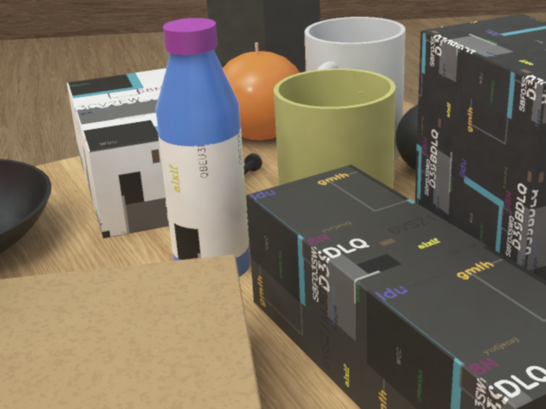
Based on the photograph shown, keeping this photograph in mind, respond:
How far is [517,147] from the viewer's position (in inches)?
14.61

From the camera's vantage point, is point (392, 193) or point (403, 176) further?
point (403, 176)

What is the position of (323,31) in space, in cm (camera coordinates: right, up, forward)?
(4.2, 14.3, 68.0)

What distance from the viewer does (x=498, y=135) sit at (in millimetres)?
383

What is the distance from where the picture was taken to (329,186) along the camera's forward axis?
467 millimetres

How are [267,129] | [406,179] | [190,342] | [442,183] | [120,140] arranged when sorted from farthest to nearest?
1. [267,129]
2. [406,179]
3. [120,140]
4. [442,183]
5. [190,342]

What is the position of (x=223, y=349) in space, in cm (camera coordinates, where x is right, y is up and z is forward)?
(-2.2, -6.5, 36.6)

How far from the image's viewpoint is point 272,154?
0.695 meters

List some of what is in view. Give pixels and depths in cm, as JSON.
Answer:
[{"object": "bottle", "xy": [201, 147], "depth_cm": 47.4}]

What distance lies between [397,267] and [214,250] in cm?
15.2

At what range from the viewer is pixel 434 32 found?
422mm

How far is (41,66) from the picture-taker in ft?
11.442

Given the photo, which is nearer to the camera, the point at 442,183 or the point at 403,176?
the point at 442,183

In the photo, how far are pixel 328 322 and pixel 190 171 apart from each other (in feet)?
0.423

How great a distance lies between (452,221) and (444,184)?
2.1cm

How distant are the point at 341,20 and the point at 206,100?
0.254 metres

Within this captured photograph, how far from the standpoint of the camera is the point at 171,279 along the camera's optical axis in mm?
422

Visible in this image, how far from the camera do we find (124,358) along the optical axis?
1.196 ft
